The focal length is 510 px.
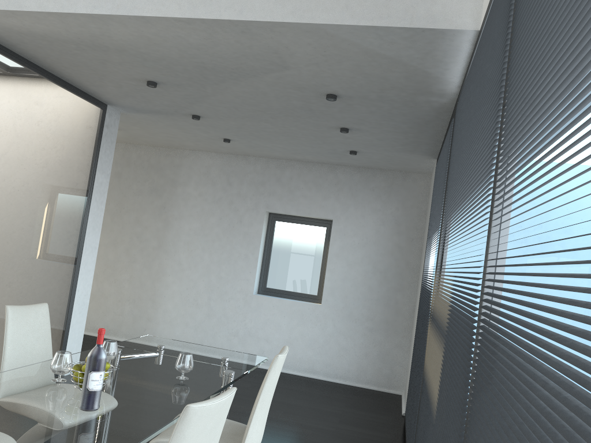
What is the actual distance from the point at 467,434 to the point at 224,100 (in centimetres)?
355

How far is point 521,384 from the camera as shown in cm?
93

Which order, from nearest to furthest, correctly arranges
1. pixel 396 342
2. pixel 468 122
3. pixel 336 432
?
pixel 468 122 → pixel 336 432 → pixel 396 342

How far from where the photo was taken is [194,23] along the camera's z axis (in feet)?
9.59

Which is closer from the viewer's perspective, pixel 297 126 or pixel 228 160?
pixel 297 126

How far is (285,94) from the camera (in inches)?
156

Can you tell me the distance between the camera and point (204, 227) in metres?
6.86

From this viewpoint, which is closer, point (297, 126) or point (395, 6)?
point (395, 6)

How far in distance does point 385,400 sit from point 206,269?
2.80 m

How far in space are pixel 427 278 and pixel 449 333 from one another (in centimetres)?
212

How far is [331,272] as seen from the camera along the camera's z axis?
21.2ft

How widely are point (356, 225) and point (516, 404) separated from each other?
5540mm

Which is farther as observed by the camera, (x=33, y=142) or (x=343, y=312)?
(x=343, y=312)

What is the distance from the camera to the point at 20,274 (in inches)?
167

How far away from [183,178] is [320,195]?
191cm

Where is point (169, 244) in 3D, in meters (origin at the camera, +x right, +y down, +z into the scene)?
(-1.71, 0.31, 6.94)

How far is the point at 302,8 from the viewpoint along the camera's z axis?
8.94ft

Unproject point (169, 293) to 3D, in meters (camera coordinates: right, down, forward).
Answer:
(-1.69, 0.97, 6.87)

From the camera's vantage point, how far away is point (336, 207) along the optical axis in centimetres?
653

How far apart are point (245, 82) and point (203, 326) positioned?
3.88m

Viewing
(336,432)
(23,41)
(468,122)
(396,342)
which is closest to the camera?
(468,122)

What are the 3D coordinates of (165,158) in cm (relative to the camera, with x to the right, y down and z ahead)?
(-179, -87, 707)

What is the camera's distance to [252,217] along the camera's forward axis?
265 inches
